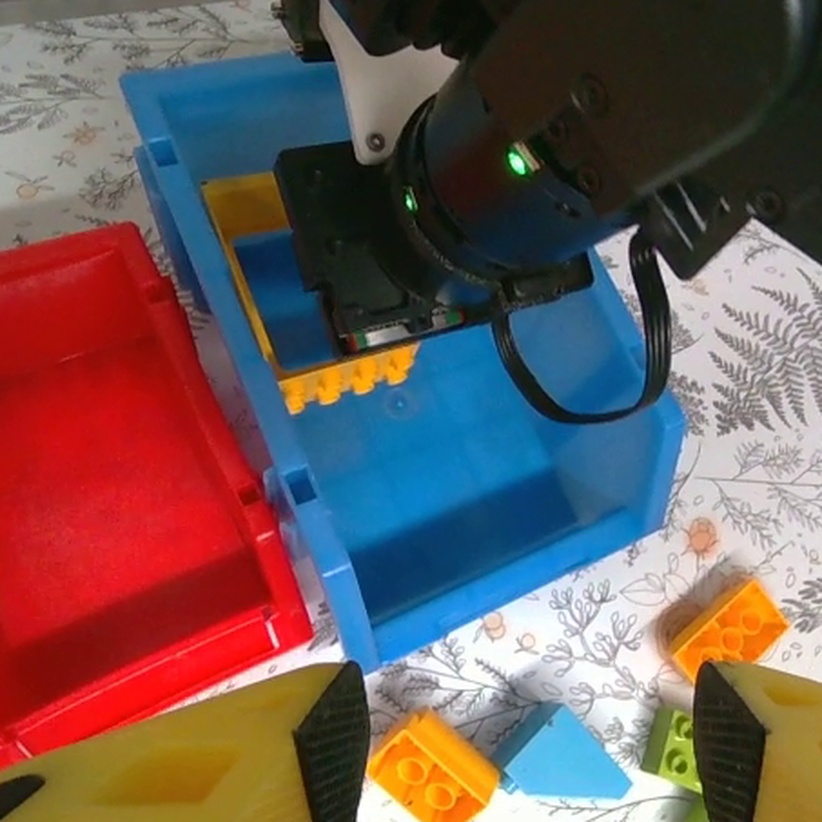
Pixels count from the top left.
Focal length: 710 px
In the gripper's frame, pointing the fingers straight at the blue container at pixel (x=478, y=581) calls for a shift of 0.019 m left and 0.112 m down.
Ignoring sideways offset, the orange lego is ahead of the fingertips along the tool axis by 0.135 m.
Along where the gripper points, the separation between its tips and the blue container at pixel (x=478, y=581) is 0.171 m.
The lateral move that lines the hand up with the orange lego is 0.041 m left.
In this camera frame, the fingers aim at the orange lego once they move down.
